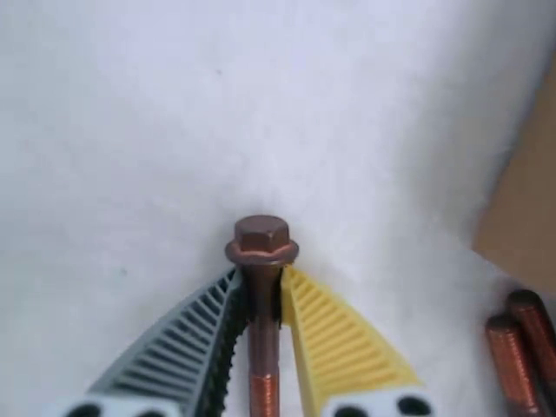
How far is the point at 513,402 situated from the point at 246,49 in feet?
0.471

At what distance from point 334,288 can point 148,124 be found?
7.9 cm

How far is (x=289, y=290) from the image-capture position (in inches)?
4.39

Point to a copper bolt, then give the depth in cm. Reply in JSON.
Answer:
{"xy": [261, 261], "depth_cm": 11.0}

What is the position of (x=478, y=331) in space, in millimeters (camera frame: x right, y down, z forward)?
(69, 42, 136)

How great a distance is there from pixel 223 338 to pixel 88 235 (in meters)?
0.060

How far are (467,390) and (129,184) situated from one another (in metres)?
0.136

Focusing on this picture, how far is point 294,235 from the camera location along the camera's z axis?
0.419 ft

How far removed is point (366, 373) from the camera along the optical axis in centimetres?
8.7

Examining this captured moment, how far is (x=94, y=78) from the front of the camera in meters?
0.116

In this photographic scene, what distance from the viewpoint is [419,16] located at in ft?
0.383

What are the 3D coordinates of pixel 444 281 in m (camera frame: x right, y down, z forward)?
(0.056, 0.024, 0.132)

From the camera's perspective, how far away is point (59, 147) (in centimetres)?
11.9

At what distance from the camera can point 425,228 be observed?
128 millimetres

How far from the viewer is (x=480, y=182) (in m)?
0.126
